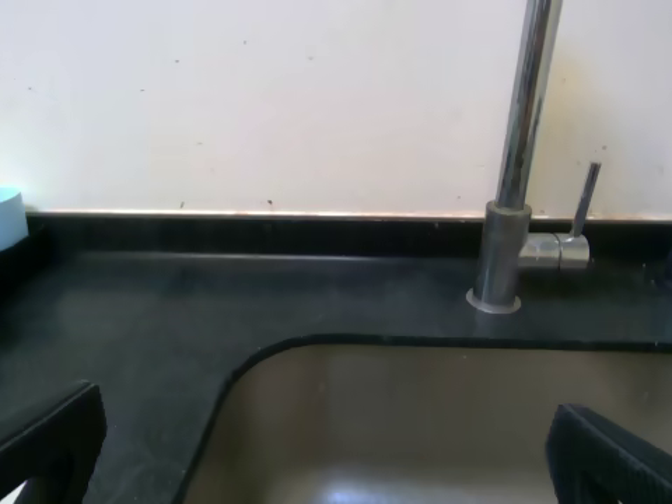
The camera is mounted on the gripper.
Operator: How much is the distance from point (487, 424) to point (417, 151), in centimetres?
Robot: 27.7cm
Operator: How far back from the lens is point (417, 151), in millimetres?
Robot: 475mm
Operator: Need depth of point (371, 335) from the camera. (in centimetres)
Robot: 37.4cm
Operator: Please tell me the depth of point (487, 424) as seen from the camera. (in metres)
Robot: 0.306m
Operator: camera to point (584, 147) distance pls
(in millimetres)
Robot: 464mm
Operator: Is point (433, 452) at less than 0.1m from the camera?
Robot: No
